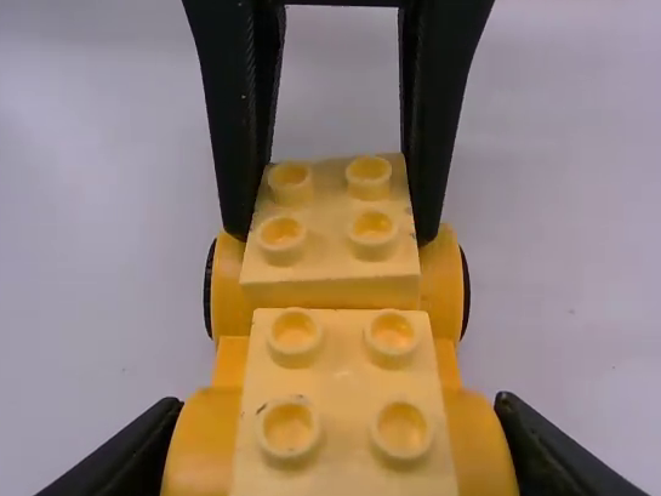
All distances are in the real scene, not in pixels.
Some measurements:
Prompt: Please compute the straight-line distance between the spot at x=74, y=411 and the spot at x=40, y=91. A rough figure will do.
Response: 7 inches

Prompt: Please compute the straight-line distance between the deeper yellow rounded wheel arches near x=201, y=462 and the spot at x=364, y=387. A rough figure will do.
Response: 1 inch

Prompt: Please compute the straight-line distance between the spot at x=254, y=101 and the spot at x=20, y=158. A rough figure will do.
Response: 5 inches

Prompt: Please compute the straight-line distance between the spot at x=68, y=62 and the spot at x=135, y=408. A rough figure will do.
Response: 8 inches

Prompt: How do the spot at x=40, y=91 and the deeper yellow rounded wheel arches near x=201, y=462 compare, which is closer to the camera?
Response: The deeper yellow rounded wheel arches near x=201, y=462

